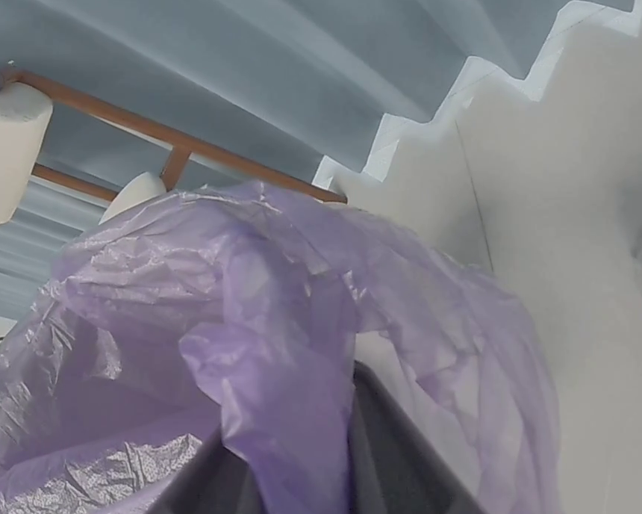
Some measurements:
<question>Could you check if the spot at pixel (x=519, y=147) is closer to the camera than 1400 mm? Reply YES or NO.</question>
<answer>YES</answer>
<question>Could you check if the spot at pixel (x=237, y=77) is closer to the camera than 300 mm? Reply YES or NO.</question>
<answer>NO</answer>
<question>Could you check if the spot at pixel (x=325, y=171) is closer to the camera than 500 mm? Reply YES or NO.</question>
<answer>NO</answer>
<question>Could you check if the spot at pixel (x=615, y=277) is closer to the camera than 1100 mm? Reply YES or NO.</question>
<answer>YES</answer>
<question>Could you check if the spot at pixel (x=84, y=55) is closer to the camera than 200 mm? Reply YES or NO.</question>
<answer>NO</answer>
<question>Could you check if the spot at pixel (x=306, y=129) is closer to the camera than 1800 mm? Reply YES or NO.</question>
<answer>YES</answer>
